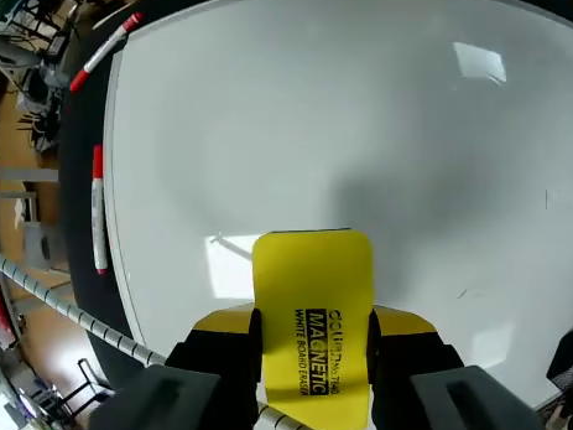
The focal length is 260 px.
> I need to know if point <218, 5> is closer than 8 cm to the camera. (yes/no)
no
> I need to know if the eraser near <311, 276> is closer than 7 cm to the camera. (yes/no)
no
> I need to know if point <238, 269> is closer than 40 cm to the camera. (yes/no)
yes
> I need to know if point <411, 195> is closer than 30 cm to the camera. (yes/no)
yes
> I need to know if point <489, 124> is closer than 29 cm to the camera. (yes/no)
yes
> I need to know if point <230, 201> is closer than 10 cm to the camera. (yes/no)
no
